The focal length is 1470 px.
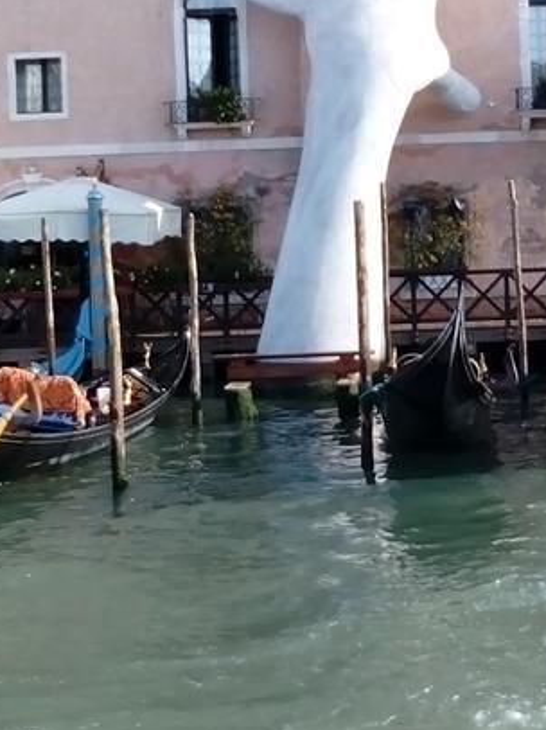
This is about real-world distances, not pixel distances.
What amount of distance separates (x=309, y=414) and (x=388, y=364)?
82 cm

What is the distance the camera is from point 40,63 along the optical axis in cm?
1565

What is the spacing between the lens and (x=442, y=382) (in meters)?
9.88

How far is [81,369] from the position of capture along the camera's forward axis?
1256 centimetres

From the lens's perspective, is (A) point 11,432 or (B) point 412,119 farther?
(B) point 412,119

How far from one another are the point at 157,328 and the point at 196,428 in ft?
7.90

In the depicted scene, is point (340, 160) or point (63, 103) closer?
point (340, 160)

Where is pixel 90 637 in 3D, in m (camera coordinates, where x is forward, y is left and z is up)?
(6.77, 0.81, -1.21)

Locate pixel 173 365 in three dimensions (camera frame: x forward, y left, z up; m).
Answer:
(12.87, 0.86, 0.00)

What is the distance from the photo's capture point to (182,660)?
249 inches

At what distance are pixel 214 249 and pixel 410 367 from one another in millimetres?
5397

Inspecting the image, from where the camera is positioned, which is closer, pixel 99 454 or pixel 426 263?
pixel 99 454

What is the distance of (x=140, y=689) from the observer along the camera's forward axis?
6.01 m

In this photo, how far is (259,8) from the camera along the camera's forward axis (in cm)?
1533

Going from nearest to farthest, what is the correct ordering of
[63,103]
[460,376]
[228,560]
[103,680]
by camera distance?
[103,680] → [228,560] → [460,376] → [63,103]

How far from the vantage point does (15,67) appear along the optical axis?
51.3 ft

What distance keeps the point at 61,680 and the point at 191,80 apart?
33.7ft

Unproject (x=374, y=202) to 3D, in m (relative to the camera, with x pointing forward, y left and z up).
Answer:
(13.50, -0.93, 1.50)

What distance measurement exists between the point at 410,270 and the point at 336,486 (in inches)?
190

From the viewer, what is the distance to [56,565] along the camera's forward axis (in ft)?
26.5

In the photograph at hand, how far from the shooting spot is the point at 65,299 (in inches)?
547

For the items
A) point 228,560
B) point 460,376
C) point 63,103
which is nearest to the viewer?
point 228,560

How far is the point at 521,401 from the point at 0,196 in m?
6.16
